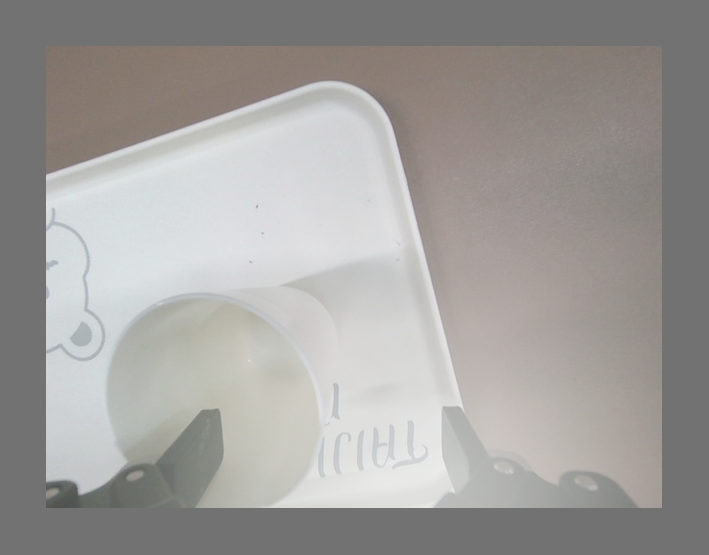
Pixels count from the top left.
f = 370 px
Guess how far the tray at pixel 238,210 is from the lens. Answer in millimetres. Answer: The camera's distance to the tray at pixel 238,210 comes out to 200 mm.
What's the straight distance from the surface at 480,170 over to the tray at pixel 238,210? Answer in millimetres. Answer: The distance from the surface at 480,170 to the tray at pixel 238,210 is 127 mm.
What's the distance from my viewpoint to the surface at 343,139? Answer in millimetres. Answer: Along the camera's viewing axis, the surface at 343,139 is 188 mm out.
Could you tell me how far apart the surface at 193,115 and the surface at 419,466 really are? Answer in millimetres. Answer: The estimated distance from the surface at 419,466 to the surface at 193,115 is 226 mm.
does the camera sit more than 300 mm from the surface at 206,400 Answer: No.
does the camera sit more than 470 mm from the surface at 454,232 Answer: No.
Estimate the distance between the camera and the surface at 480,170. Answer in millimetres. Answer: Measured from the camera, the surface at 480,170 is 185 mm away.
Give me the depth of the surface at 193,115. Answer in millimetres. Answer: Measured from the camera, the surface at 193,115 is 200 mm away.
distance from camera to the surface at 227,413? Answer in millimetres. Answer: The range from the camera to the surface at 227,413 is 174 mm.
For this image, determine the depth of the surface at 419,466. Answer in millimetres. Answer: The depth of the surface at 419,466 is 200 mm.
